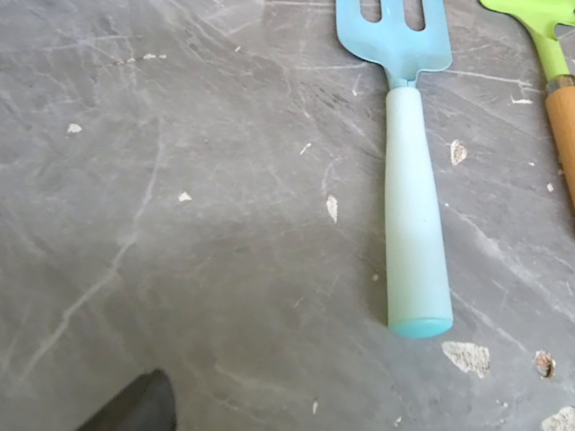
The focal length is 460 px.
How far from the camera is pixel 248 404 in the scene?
0.588ft

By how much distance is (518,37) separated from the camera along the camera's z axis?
25.1cm

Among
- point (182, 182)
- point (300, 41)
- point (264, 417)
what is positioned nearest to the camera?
point (264, 417)

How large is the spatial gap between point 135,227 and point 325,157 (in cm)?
8.0

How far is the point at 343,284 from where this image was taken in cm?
19.5

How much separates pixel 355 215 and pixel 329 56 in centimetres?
8.0

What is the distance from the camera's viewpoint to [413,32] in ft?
0.77

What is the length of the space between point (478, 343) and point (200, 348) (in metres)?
0.11

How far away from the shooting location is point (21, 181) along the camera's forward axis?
0.636 feet

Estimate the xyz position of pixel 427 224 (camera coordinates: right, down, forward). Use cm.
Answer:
(5.8, 0.3, 18.5)

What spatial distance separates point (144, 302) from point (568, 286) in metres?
0.18

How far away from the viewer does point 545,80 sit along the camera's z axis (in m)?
0.24

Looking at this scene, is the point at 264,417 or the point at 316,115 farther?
the point at 316,115

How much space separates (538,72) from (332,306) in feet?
0.59

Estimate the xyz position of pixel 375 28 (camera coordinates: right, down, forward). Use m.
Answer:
(0.047, -0.093, 0.230)

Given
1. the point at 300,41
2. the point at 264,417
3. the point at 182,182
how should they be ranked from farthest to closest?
the point at 300,41 → the point at 182,182 → the point at 264,417

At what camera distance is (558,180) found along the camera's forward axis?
22.3 centimetres

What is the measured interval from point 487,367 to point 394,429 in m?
0.05

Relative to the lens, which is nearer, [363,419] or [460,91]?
[363,419]

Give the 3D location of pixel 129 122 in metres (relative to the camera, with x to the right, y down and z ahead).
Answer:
(-0.063, -0.038, 0.206)

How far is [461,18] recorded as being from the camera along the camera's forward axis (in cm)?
24.9

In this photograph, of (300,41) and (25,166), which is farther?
(300,41)

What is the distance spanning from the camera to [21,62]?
0.682 feet
